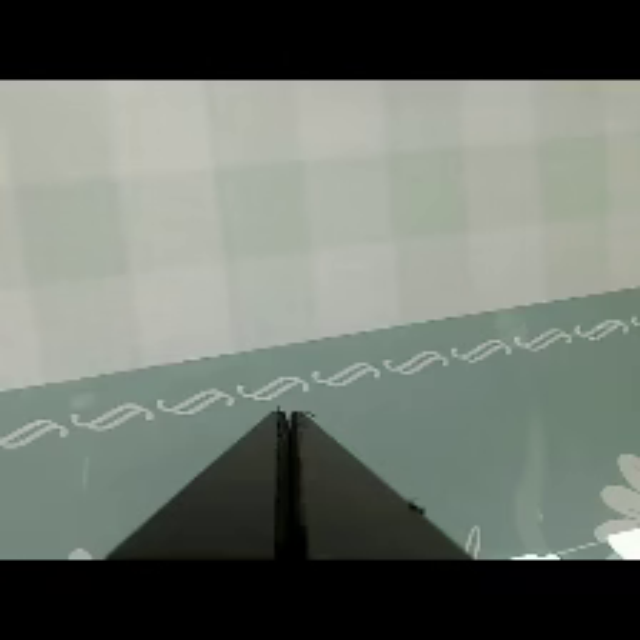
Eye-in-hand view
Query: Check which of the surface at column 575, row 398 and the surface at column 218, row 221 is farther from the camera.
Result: surface at column 575, row 398
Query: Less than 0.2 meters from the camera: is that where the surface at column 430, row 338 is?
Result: No.
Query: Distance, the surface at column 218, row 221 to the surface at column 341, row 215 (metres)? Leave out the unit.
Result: 0.055
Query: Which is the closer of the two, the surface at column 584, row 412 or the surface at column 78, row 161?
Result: surface at column 78, row 161
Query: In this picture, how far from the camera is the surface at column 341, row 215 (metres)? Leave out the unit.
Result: 0.305
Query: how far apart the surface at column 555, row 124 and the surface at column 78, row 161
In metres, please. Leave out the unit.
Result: 0.222
